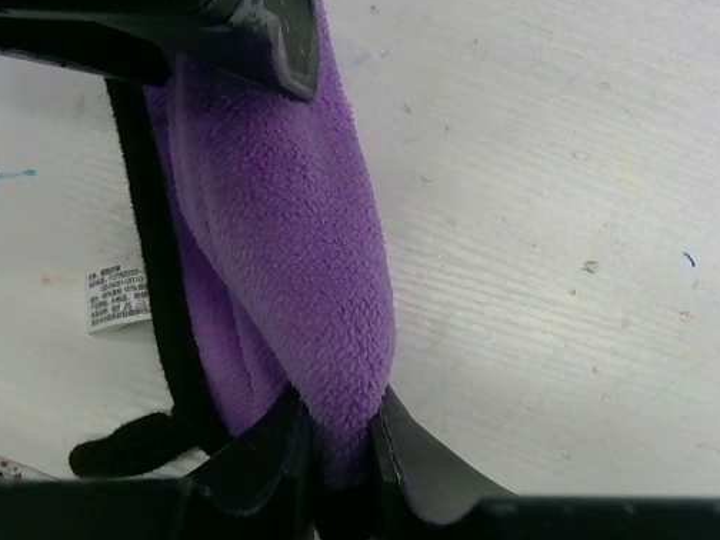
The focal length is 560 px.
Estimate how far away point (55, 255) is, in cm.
17.4
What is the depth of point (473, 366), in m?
0.170
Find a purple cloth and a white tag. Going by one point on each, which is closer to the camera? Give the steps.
Purple cloth: pixel (283, 255), depth ≈ 12.0 cm
White tag: pixel (117, 290), depth ≈ 17.3 cm
Comparison: 12.0 < 17.3
Closer to the camera: purple cloth
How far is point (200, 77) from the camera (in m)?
0.125
